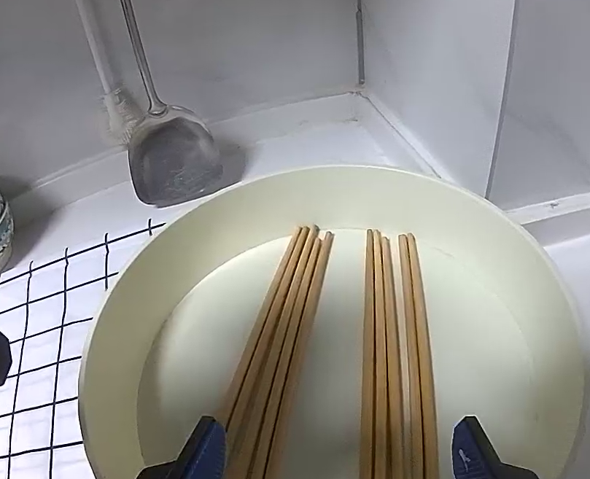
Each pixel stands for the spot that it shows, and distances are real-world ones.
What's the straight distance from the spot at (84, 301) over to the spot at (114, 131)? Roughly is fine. approximately 0.20 m
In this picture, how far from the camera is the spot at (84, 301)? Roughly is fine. approximately 0.38 m
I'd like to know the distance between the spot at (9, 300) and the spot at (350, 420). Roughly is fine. approximately 0.36 m
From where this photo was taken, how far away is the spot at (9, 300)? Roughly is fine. approximately 0.39 m
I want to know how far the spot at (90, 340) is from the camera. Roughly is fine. approximately 0.25 m
